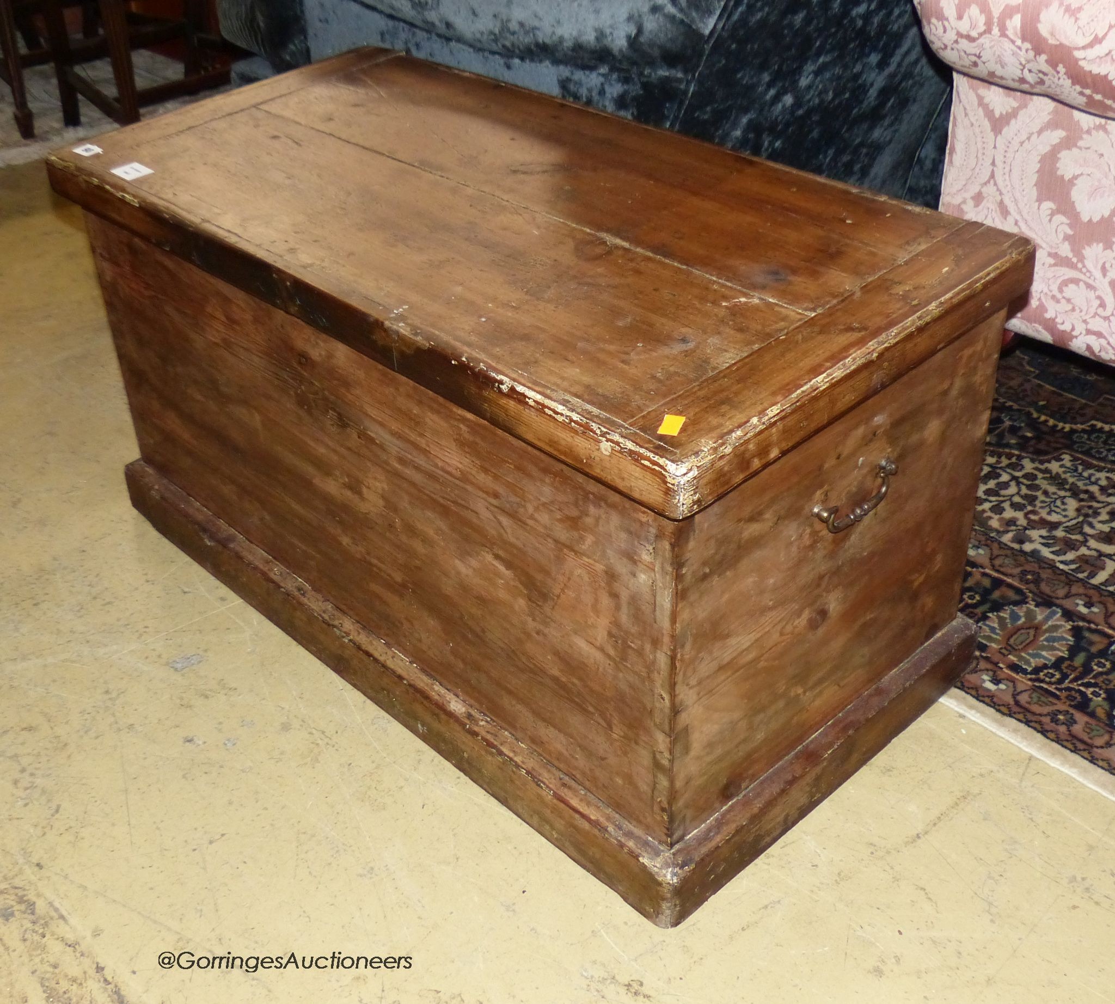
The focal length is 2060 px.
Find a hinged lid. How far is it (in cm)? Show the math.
Location: (556, 263)
Endpoints: (55, 156), (985, 317)
Size in pixels = √((985 - 55)² + (317 - 156)²) = 944 px
Physical size ≈ 87.4 cm
Depth = focal length · physical size / size in pixels = 2060 · 87.4 / 944 = 190.7 cm
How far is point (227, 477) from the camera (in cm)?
225.8
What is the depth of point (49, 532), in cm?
242.8
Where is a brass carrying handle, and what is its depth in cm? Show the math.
Location: (862, 507)
Endpoints: (827, 527), (898, 470)
Size in pixels = √((898 - 827)² + (527 - 470)²) = 91 px
Physical size ≈ 8.1 cm
Depth = focal length · physical size / size in pixels = 2060 · 8.1 / 91 = 183.4 cm
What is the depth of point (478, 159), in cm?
211.0
